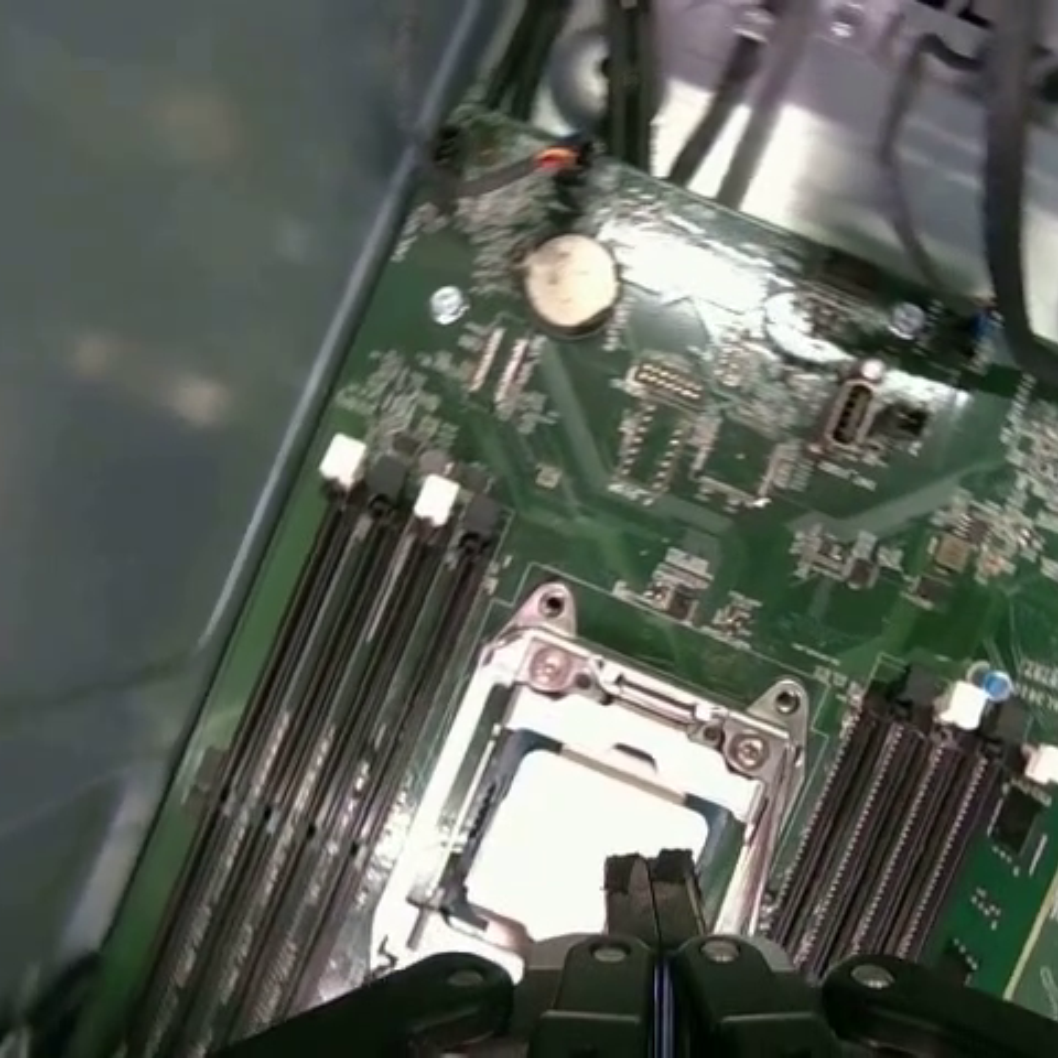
To get to the coin battery, what vertical direction in the photo does the cpu need to move in?
A. up
B. down
-> A
Is the coin battery less broad than 50 millimetres?
A. No
B. Yes
-> B
